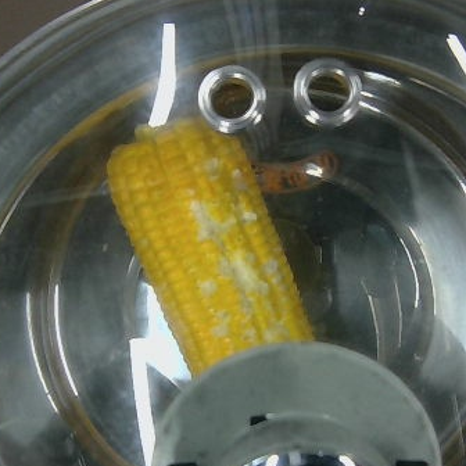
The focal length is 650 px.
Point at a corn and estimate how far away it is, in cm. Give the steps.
Position in the image: (185, 192)
Edges: (144, 265), (268, 217)
Size in the image = sqrt((268 - 144)**2 + (265 - 217)**2) = 133 px
True size ~ 4.7 cm
Distance = focal length * true size / size in the image = 650 * 4.7 / 133 = 23.0 cm
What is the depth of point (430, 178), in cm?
25.1
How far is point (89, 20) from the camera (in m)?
0.174
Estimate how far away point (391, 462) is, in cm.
14.6
